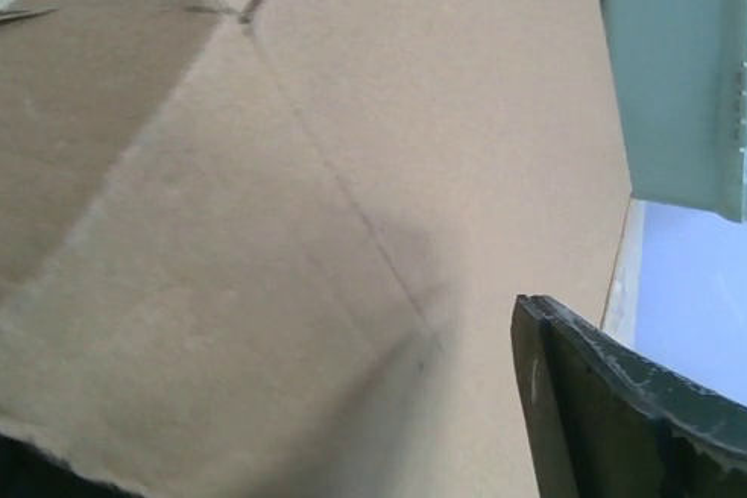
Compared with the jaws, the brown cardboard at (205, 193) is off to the left.
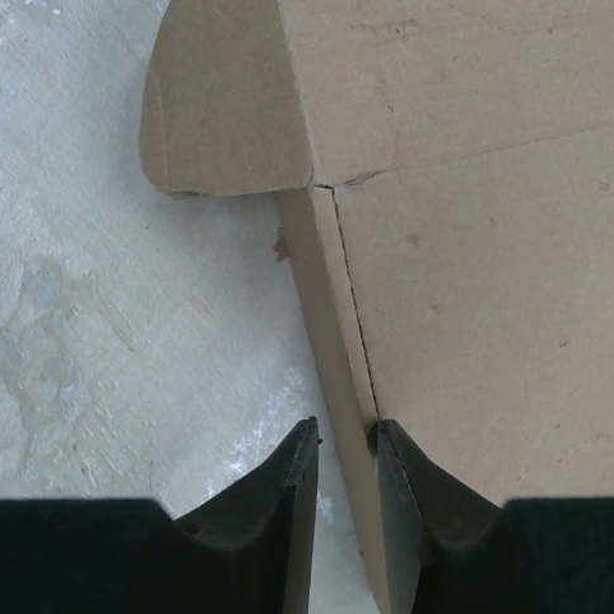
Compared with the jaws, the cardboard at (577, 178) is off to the right.
